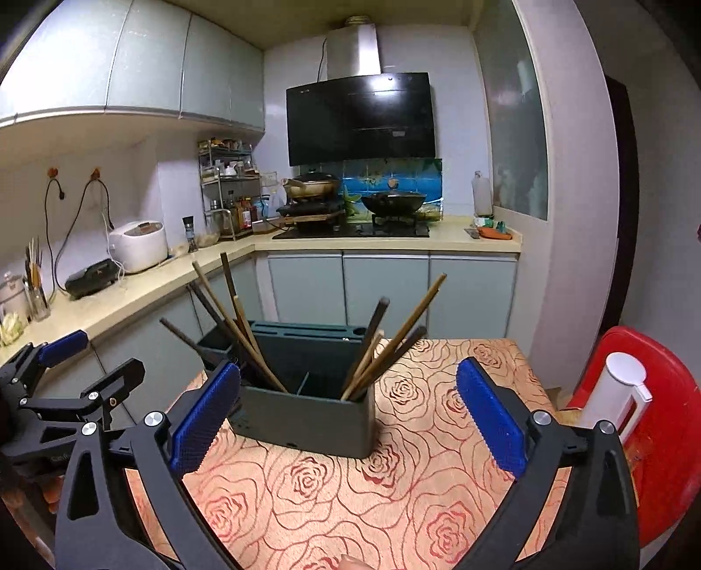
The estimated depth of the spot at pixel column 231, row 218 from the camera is 134.0 cm.
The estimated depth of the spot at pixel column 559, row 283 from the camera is 68.8 cm.
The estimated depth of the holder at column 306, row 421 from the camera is 29.0 cm.
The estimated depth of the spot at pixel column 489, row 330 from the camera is 109.6 cm.
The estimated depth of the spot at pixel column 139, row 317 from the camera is 63.5 cm.
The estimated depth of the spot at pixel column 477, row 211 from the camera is 136.6 cm.
